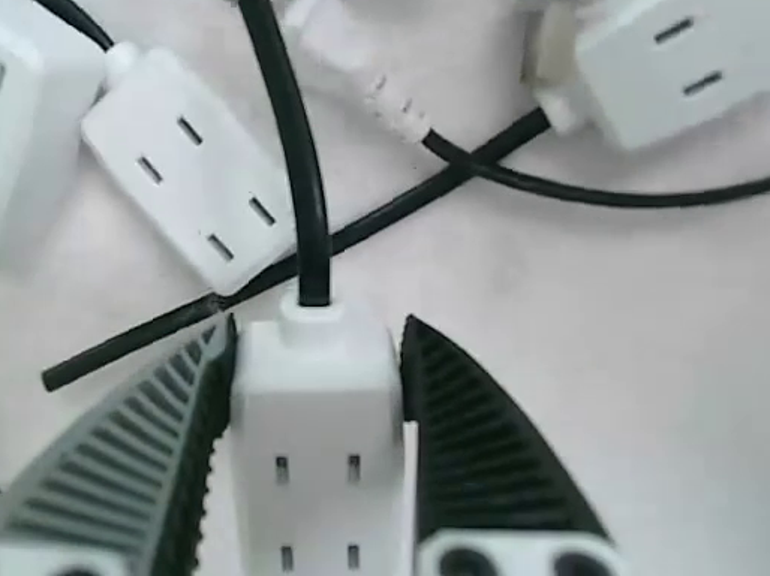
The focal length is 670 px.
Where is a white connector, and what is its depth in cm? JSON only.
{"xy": [315, 403], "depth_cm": 10.8}
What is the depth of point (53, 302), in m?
0.171
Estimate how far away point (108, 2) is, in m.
0.152
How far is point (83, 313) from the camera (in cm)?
17.1
